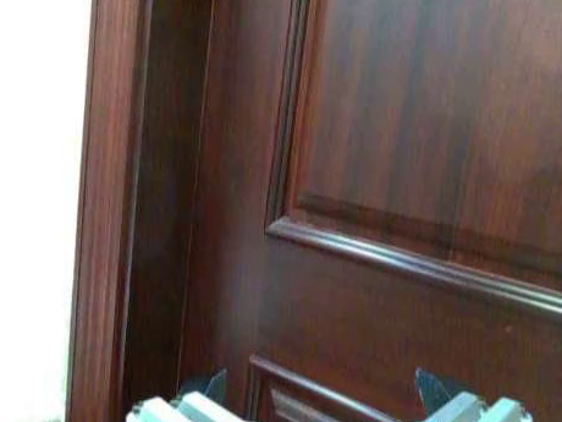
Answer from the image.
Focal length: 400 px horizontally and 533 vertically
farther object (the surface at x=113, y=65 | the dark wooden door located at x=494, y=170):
surface at x=113, y=65
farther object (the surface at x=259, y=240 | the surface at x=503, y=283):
surface at x=259, y=240
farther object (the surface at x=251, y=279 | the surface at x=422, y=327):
surface at x=251, y=279
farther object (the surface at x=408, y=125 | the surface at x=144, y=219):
surface at x=144, y=219
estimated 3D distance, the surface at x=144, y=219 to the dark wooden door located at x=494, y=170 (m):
0.396
